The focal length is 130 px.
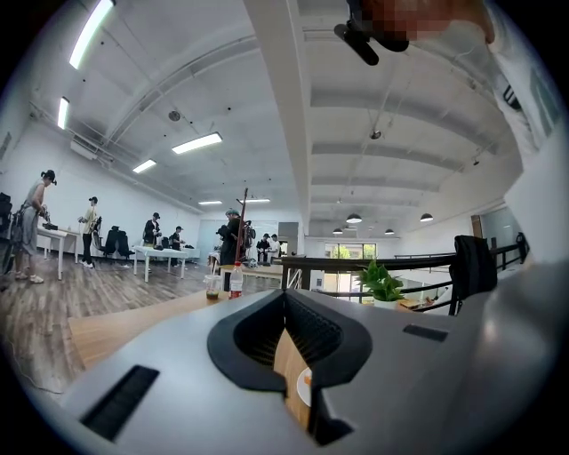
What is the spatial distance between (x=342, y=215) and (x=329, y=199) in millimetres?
1097

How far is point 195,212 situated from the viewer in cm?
656.4

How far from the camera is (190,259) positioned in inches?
246.63

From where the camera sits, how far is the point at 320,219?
6.790m

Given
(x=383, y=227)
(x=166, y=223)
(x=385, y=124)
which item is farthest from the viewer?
(x=383, y=227)

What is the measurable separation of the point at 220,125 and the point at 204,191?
4.426 meters

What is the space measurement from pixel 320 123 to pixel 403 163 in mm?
3095

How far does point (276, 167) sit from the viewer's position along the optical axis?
4.336 metres

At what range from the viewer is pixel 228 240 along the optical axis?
219.4 centimetres

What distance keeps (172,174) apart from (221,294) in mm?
6243

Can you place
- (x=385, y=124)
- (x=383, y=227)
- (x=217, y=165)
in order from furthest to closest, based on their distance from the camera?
(x=383, y=227) > (x=217, y=165) > (x=385, y=124)

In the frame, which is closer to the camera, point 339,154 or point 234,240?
point 234,240

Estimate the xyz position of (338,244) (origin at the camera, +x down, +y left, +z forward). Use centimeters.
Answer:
(91.4, -263.8, 626.1)

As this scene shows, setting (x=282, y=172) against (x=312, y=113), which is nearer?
(x=312, y=113)

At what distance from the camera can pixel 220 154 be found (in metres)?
3.637

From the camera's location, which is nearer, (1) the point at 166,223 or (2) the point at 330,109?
(2) the point at 330,109

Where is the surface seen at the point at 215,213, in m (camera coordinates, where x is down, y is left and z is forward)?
(-0.650, 3.575, 6.557)

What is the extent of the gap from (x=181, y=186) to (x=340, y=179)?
7.027 metres

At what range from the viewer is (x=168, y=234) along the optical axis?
200.61 inches

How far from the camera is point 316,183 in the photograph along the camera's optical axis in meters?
4.917

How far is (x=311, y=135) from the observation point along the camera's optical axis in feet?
9.883

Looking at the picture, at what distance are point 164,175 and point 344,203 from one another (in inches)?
322.16

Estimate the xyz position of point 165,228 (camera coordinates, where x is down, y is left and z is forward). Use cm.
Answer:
(12.3, 537.8, 495.8)
